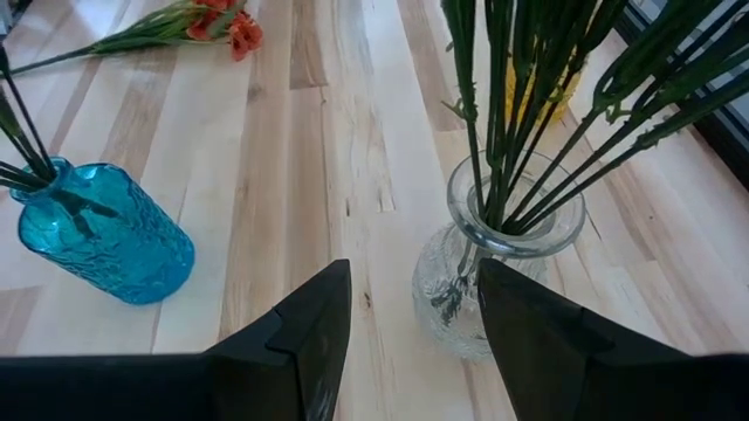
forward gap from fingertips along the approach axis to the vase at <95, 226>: 95mm
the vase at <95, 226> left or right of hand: left
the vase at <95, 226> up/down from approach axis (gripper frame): down by 23mm
